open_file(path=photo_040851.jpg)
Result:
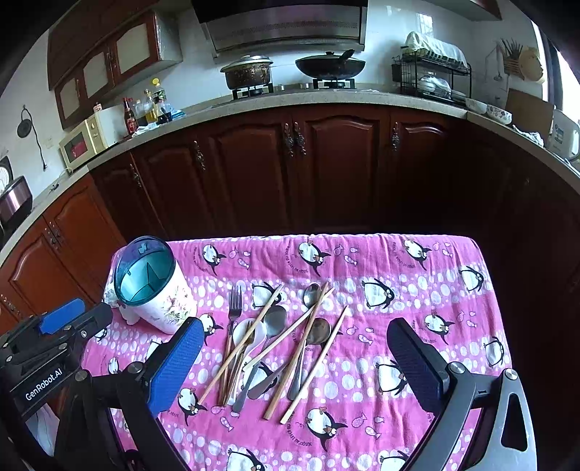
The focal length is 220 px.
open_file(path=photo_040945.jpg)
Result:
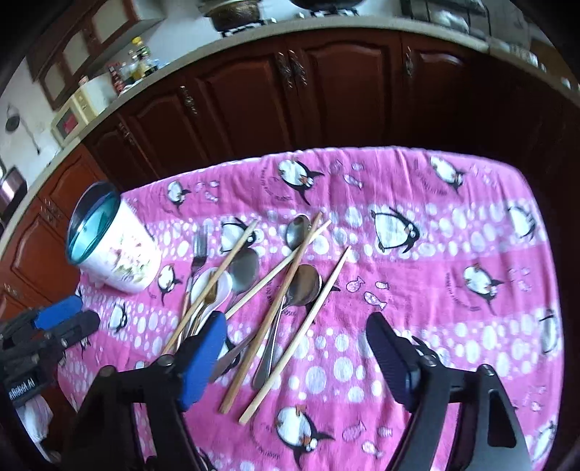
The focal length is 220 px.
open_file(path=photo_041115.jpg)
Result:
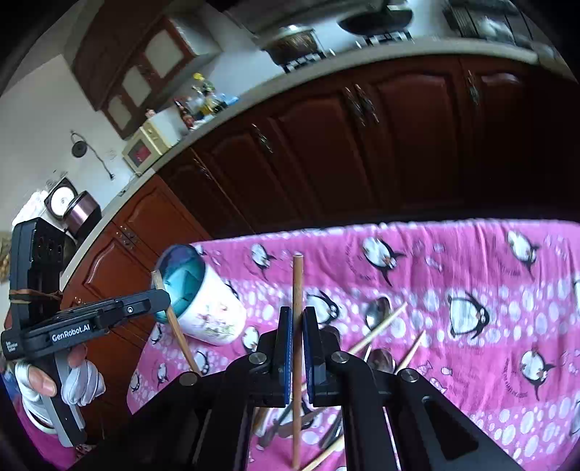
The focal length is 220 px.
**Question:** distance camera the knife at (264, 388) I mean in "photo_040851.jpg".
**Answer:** around 27.0 cm

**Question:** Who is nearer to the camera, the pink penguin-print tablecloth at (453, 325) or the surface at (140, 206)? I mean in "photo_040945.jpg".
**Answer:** the pink penguin-print tablecloth at (453, 325)

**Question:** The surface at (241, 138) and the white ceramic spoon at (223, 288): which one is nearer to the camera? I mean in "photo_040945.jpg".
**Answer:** the white ceramic spoon at (223, 288)

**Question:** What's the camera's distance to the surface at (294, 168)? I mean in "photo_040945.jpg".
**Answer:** around 25.9 cm

